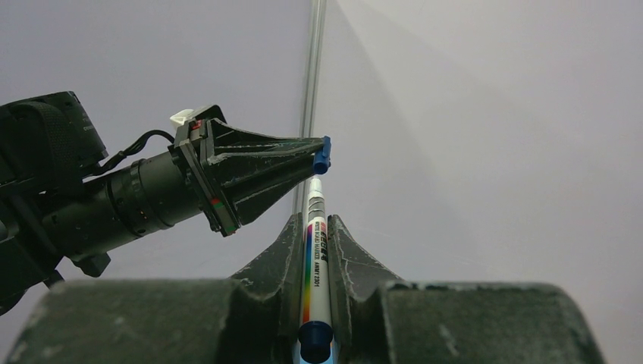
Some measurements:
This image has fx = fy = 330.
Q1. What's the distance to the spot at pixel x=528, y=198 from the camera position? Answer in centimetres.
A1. around 64.7 centimetres

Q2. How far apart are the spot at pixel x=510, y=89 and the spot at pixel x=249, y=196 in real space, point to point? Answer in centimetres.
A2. around 62.6 centimetres

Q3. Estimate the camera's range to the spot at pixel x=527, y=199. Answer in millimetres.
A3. around 648 millimetres

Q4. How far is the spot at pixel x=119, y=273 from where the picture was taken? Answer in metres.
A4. around 0.640 metres

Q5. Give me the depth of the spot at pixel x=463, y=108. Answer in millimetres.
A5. around 703 millimetres

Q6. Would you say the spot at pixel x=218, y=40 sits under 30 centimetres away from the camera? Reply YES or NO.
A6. NO

